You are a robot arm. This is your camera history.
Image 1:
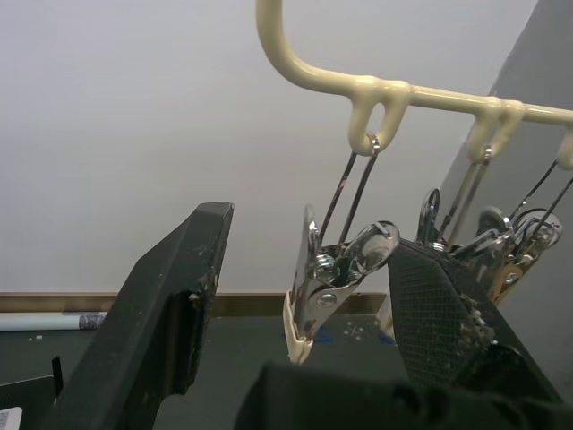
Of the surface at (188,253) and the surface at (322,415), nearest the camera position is the surface at (322,415).
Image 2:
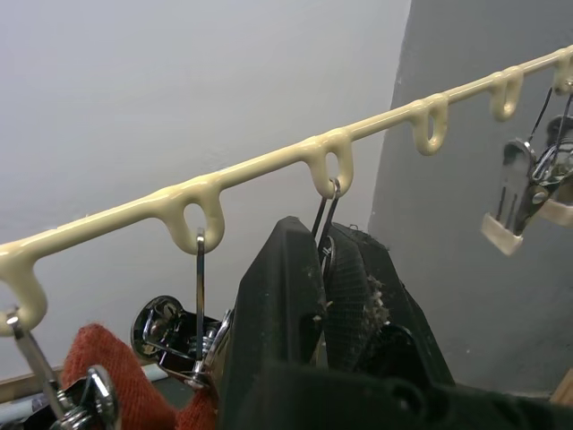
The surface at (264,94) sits 0.672 m from the camera.
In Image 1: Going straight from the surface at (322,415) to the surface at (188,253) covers 0.039 m.
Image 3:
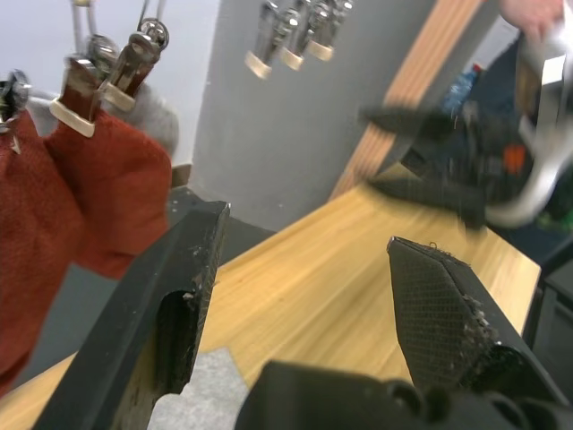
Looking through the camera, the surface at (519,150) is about 0.189 m away.
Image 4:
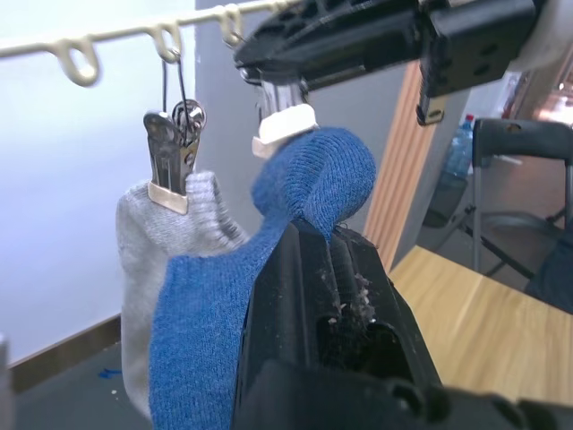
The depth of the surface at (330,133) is 0.116 m.
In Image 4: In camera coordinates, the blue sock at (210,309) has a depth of 0.097 m.
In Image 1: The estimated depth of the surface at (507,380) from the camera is 0.063 m.
